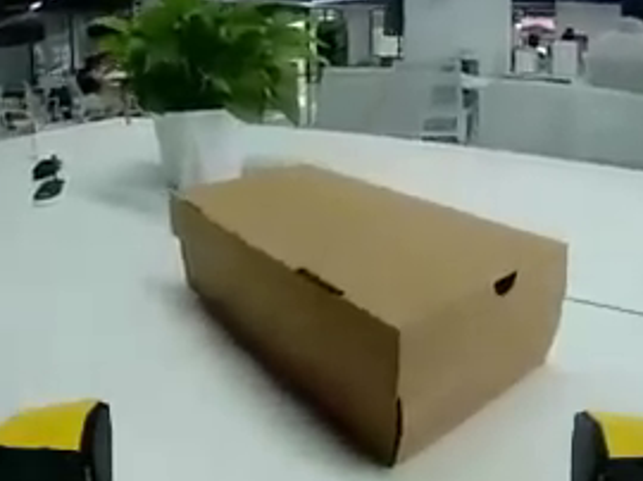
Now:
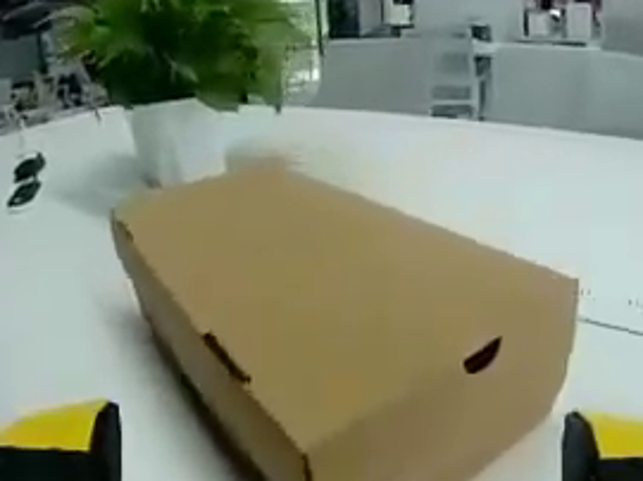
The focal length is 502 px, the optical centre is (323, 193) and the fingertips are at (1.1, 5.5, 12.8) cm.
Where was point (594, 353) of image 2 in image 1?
[581, 325]
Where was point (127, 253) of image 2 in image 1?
[189, 228]
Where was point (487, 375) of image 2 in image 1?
[507, 300]
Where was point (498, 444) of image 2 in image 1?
[511, 373]
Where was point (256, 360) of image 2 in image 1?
[341, 283]
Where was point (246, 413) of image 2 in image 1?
[325, 329]
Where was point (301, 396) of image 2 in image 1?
[384, 300]
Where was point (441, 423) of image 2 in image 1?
[477, 335]
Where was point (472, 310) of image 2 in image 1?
[492, 258]
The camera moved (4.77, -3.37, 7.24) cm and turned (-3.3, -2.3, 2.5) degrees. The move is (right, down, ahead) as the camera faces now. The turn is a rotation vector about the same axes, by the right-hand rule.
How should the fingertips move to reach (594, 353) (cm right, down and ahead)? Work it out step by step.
In image 1: (581, 325)
Lens distortion: too large to triangulate
Estimated depth ≈ 29.5 cm
Right of the camera ≈ 18.5 cm
Down from the camera ≈ 11.0 cm
From the fingertips = (right, down, depth) - fingertips = (18.5, 11.0, 29.5) - (1.1, 5.5, 12.8) = (17.4, 5.5, 16.7) cm
Between the fingers? no
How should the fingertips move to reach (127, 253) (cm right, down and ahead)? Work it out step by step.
In image 1: (189, 228)
Lens distortion: too large to triangulate
Estimated depth ≈ 34.0 cm
Right of the camera ≈ -14.1 cm
Down from the camera ≈ 4.4 cm
From the fingertips = (right, down, depth) - fingertips = (-14.1, 4.4, 34.0) - (1.1, 5.5, 12.8) = (-15.2, -1.1, 21.2) cm
Between the fingers? no
